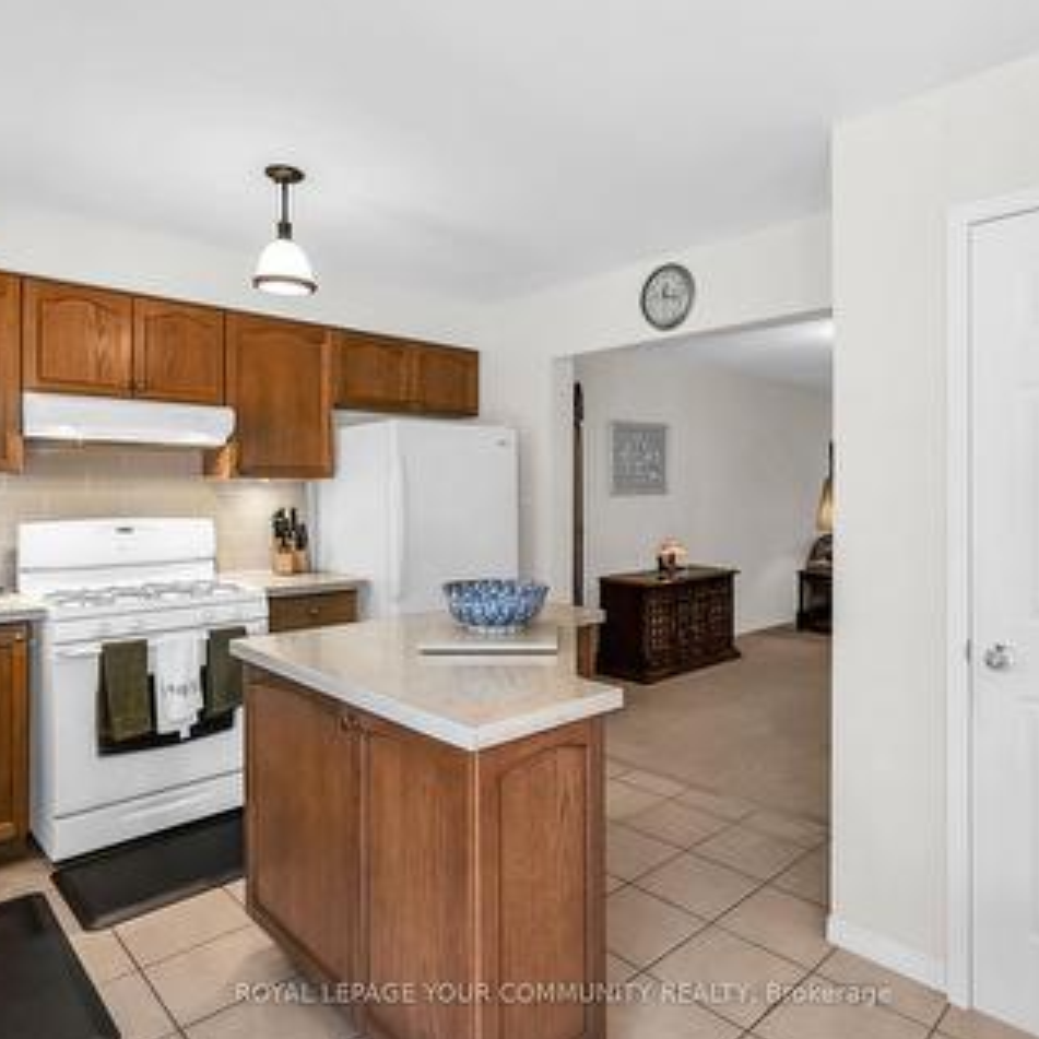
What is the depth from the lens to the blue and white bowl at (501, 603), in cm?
215.2
